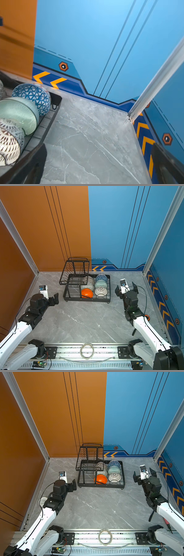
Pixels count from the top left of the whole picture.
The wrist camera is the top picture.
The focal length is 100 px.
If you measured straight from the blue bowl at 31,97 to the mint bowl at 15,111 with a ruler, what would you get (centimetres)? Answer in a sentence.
A straight line from the blue bowl at 31,97 to the mint bowl at 15,111 would be 6.7 cm long.
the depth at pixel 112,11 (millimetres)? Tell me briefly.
Looking through the camera, pixel 112,11 is about 374 mm away.
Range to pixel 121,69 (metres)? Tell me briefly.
The distance from the camera to pixel 121,69 is 0.494 m.
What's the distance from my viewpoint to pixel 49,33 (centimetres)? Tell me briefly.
The camera is separated from pixel 49,33 by 43.2 cm.
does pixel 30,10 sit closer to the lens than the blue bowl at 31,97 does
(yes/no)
No.
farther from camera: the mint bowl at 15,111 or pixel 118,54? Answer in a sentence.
In terms of distance to the camera, between the mint bowl at 15,111 and pixel 118,54 the larger belongs to pixel 118,54.
